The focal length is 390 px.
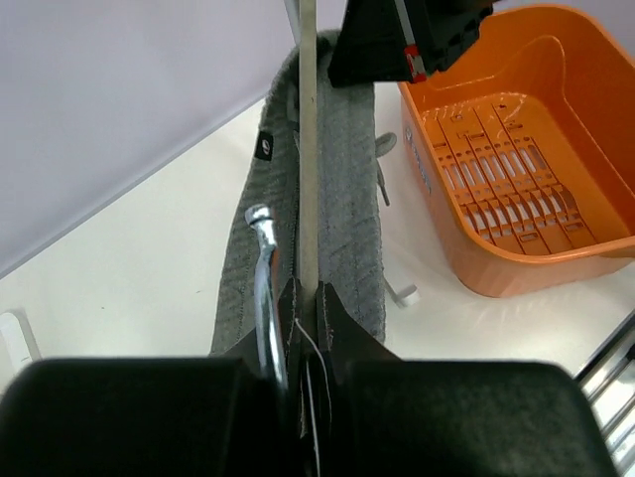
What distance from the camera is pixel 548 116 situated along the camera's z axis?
623 mm

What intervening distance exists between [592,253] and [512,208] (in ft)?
0.688

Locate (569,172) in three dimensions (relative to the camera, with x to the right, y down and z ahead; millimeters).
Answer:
(375, -104, 575)

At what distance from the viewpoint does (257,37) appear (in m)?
0.713

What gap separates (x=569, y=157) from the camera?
586mm

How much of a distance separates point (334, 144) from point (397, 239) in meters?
0.362

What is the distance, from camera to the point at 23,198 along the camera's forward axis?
0.631 metres

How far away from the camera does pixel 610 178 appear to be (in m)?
0.531

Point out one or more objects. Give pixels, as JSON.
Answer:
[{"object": "hanger", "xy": [261, 273]}, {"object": "pale thin bar", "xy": [308, 129]}]

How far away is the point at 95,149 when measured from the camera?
65.5 centimetres

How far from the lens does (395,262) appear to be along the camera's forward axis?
1.818ft

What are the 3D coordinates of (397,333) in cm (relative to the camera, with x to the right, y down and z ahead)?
(10.5, 12.3, 52.0)

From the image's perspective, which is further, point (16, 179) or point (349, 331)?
point (16, 179)

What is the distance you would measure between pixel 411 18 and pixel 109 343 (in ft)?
1.951

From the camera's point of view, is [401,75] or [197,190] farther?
[197,190]

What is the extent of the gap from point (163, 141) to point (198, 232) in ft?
0.693

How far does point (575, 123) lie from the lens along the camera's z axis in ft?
1.890

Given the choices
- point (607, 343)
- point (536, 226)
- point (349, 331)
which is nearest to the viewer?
point (349, 331)
